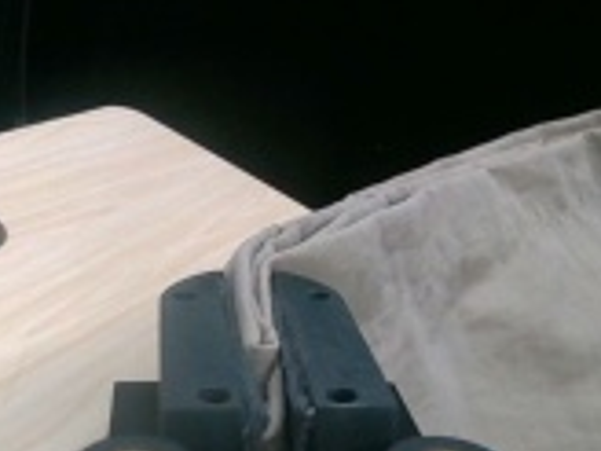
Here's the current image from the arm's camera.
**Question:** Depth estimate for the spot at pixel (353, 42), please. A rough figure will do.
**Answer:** Roughly 5ft.

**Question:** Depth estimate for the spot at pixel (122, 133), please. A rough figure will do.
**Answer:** Roughly 2ft.

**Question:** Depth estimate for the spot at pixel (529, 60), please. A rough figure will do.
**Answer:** Roughly 4ft.

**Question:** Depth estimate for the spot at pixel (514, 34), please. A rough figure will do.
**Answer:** Roughly 4ft.

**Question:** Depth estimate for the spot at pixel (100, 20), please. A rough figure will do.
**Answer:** Roughly 5ft.

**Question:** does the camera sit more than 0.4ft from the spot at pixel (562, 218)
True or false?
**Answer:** true

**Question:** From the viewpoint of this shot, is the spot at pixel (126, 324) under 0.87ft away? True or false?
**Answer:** false

